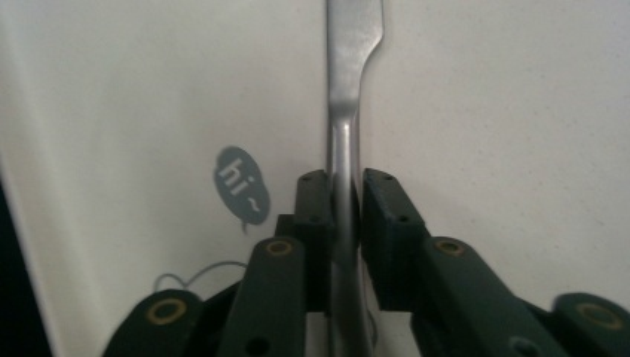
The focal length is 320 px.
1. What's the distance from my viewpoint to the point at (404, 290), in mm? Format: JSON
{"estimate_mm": 76}
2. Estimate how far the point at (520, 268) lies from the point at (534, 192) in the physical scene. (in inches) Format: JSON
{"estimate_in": 1.0}
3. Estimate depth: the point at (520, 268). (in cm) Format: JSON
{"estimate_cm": 10.5}
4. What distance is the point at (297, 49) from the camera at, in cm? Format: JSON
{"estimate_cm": 12.8}
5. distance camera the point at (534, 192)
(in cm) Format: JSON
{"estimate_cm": 10.7}
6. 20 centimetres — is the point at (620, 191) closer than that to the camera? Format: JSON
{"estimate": true}
